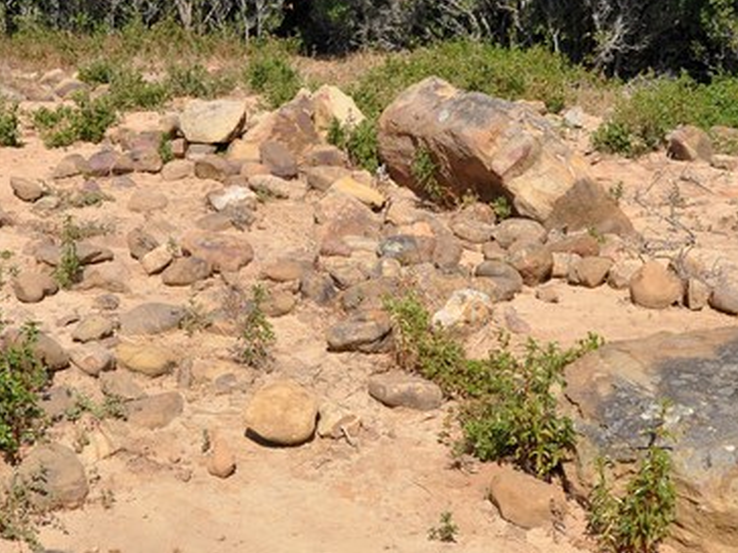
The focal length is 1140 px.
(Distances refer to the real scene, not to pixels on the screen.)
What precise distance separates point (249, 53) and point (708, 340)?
10219 mm

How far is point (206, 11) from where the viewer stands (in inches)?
670

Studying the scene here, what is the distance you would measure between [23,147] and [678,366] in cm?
741

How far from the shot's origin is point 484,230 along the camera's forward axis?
9.15 metres

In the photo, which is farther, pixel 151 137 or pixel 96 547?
pixel 151 137

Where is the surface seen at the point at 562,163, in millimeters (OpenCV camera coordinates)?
(1570, -926, 9405)

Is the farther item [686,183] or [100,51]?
[100,51]

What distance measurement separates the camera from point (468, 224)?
925 centimetres

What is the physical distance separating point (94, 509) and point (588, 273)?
163 inches

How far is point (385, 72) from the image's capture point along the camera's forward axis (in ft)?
43.9

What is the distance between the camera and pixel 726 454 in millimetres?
5588

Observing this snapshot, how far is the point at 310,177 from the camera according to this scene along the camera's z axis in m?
10.3

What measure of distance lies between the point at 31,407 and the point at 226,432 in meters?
1.11

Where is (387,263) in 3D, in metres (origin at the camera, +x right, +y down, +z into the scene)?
(0.13, -0.10, 8.43)

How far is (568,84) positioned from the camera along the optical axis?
44.5ft

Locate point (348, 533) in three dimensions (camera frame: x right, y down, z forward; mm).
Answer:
(-107, 1286, 5823)

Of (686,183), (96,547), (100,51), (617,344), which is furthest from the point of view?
(100,51)

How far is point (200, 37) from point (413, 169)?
6894 mm

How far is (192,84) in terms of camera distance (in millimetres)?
13146

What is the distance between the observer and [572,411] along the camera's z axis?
6.13 metres

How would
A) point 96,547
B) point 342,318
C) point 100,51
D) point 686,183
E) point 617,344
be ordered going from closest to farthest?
point 96,547 < point 617,344 < point 342,318 < point 686,183 < point 100,51

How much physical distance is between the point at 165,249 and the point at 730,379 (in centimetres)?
423

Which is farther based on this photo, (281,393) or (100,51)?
(100,51)
